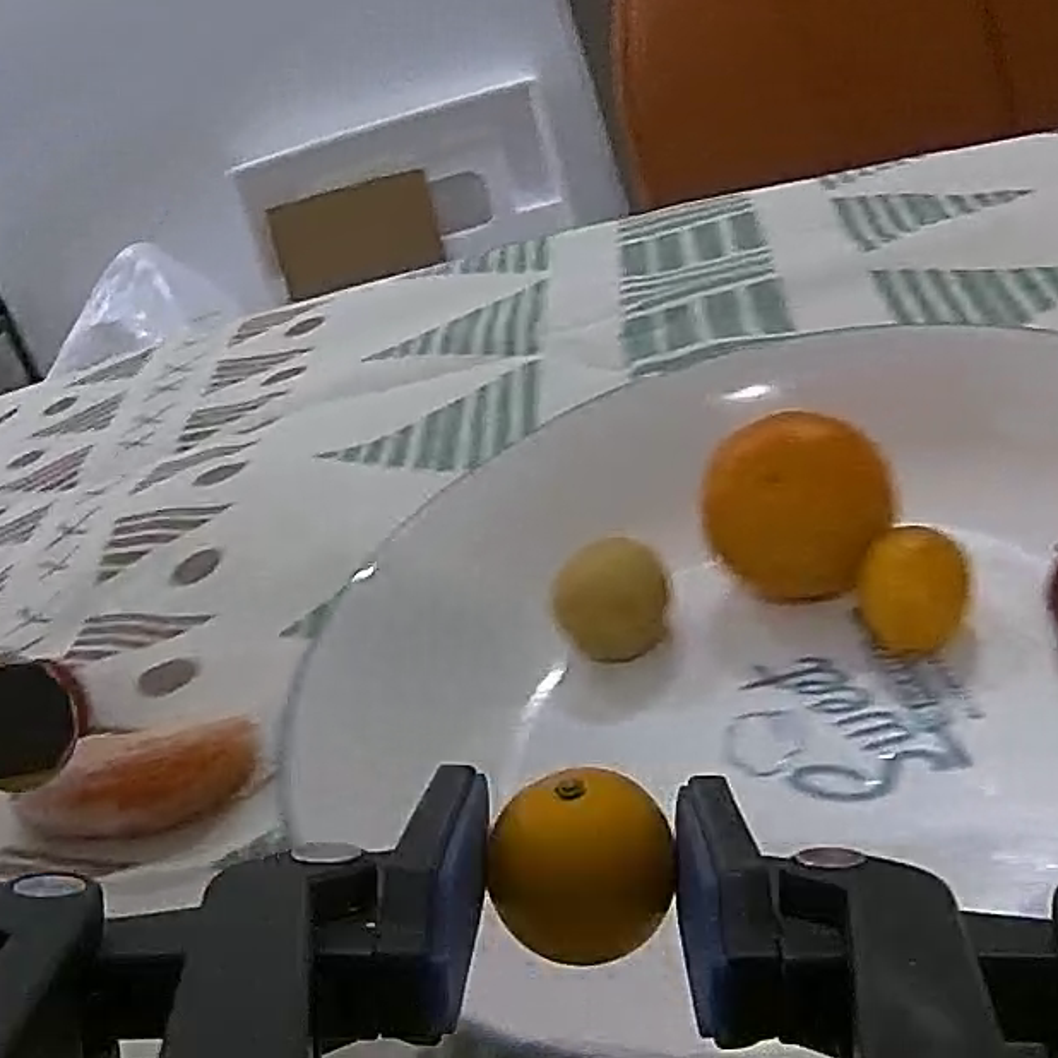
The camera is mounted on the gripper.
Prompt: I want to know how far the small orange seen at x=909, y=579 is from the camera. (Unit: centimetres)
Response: 25.2 centimetres.

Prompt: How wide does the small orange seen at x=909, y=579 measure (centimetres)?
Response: 2.3 centimetres.

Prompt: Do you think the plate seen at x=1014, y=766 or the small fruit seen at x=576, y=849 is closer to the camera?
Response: The small fruit.

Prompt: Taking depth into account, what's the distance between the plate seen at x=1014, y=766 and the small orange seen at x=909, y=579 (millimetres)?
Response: 45 millimetres.

